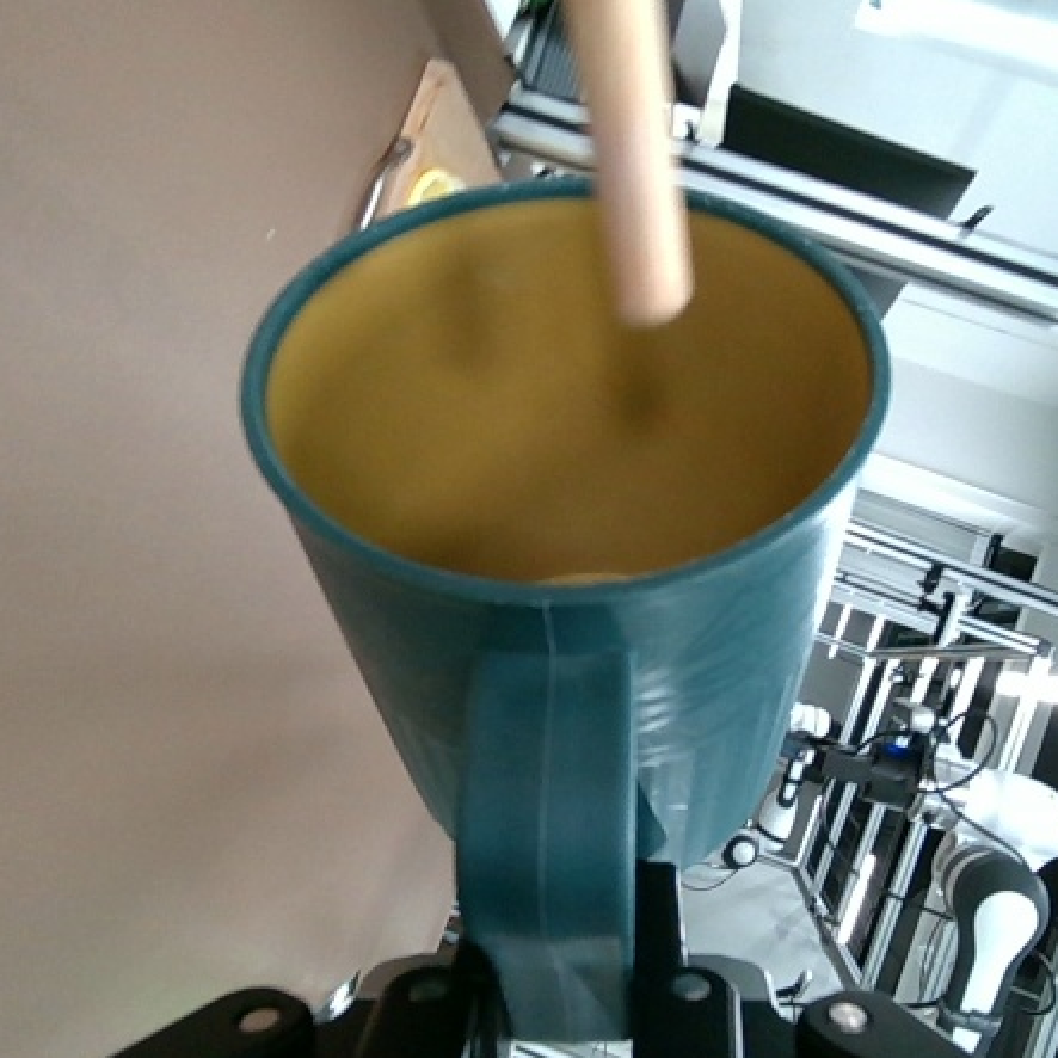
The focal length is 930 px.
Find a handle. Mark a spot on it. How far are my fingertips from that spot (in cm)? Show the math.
Where the fingertips would meet: at (579, 914), depth ≈ 16.4 cm
Handle: at (548, 786), depth ≈ 9.9 cm
Ahead = object depth - fingertip depth = 9.9 - 16.4 = -6.5 cm
Right of the fingertips ≈ 0.1 cm
Down from the fingertips ≈ -3.8 cm
Straight-line distance = √(ahead² + right² + down²) = √((-6.5)² + 0.1² + (-3.8)²) = 7.5 cm
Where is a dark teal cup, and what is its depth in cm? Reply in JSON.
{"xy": [569, 519], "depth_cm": 18.6}
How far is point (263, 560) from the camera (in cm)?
61.6
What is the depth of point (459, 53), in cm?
64.5
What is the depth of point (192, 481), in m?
0.506
